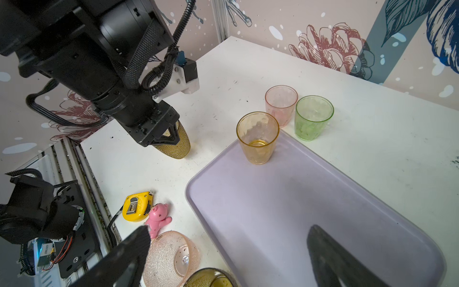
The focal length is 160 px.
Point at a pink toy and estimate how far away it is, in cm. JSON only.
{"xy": [158, 219], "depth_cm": 32.2}
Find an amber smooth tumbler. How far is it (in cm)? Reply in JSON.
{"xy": [249, 128], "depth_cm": 37.1}
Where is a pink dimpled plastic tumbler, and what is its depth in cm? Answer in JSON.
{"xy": [281, 97], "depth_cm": 41.3}
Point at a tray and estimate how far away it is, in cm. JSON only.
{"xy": [259, 206], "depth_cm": 32.7}
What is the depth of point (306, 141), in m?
0.39
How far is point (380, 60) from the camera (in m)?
0.43
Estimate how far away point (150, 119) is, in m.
0.23
